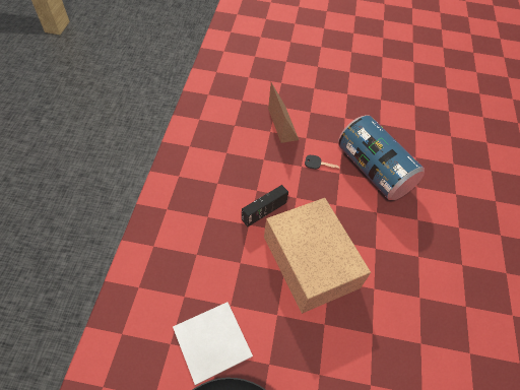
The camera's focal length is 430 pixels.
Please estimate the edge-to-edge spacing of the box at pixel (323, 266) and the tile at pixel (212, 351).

roughly 3.0 inches

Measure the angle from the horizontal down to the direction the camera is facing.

roughly 56°

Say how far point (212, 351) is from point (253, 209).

roughly 7.4 inches

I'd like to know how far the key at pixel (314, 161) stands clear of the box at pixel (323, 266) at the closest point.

roughly 3.4 inches

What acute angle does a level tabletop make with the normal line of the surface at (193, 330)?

roughly 90°

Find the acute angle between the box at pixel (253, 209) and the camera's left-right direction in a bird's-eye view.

roughly 37°

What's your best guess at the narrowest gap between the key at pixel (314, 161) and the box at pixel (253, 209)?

roughly 2.8 inches

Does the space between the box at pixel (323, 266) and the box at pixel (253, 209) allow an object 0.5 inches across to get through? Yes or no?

yes

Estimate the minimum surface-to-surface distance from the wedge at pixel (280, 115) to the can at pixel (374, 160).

roughly 2.6 inches

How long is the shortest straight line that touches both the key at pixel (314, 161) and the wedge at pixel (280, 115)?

roughly 1.4 inches

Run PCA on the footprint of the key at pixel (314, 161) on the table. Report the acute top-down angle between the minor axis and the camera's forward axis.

roughly 14°

